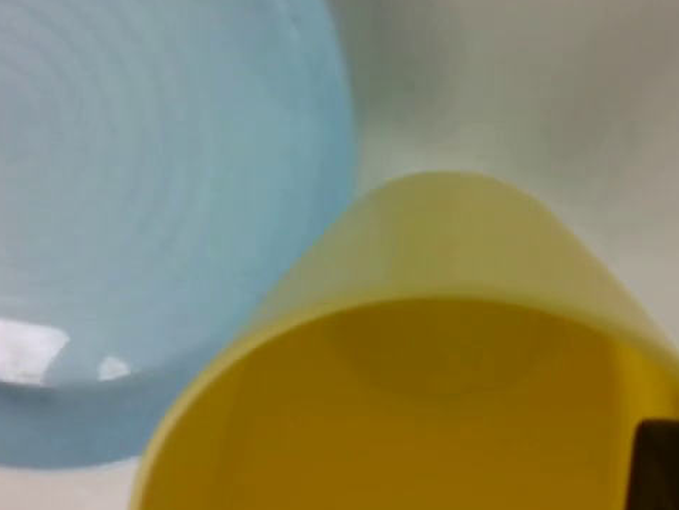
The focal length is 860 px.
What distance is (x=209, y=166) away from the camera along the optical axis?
22.3 cm

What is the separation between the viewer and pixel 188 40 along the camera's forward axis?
8.32 inches

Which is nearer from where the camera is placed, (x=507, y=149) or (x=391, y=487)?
(x=391, y=487)

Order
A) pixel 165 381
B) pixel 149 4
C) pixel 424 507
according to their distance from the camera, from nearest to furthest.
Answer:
pixel 424 507 → pixel 149 4 → pixel 165 381

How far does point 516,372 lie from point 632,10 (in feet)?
0.29

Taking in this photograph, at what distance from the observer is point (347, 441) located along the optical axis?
0.17 metres

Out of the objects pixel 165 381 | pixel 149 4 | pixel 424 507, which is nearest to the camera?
pixel 424 507

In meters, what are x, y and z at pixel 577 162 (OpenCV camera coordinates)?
(0.060, -0.023, 0.214)

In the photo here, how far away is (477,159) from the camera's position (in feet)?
0.71

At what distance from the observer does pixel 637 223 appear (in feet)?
0.71

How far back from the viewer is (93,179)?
229 mm

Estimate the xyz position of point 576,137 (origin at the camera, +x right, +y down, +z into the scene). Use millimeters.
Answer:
(59, -29, 211)

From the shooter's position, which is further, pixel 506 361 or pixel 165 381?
pixel 165 381

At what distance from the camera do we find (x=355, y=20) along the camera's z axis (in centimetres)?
20.6

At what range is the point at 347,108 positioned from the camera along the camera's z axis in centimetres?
21.2

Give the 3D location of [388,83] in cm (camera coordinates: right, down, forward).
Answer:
(1.2, -4.2, 21.1)

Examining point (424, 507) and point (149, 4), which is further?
point (149, 4)

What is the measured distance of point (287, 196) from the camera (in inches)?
8.79

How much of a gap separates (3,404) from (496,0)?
18.1 cm

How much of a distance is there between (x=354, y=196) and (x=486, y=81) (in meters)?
0.04

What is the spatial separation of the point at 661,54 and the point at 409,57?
5.9cm
